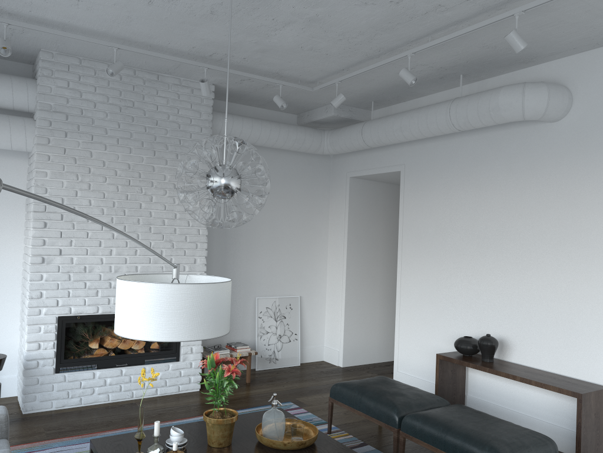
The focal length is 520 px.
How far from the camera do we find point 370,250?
22.8 ft

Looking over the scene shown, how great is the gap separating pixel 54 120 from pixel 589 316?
15.8 feet

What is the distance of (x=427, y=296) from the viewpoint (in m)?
5.51

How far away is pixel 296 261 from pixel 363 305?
106 cm

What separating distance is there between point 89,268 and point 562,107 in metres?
4.35

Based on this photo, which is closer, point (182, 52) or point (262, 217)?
point (182, 52)

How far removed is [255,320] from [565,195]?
3726mm

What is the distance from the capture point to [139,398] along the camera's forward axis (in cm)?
512

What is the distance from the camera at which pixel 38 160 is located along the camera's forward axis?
4.62 metres

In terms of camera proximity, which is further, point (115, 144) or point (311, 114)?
point (311, 114)

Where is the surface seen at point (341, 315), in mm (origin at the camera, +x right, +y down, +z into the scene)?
(521, 1152, 6745)

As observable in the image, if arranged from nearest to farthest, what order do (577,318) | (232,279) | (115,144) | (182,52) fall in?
(577,318)
(182,52)
(115,144)
(232,279)

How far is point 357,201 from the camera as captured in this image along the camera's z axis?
6813mm

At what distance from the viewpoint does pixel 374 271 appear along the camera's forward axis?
6980 mm

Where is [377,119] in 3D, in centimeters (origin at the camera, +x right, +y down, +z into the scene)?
(83, -117, 573)

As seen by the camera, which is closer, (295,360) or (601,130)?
(601,130)

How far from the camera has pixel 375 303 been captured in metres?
6.99

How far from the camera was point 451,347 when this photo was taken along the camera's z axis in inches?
205

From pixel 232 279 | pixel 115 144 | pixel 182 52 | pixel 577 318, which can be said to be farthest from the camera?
pixel 232 279

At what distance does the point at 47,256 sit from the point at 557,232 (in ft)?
14.5

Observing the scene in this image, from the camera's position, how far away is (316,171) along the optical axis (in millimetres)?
6947

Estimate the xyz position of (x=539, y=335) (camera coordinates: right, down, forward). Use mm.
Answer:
(2018, 920, 4424)

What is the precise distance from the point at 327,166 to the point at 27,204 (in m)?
3.65
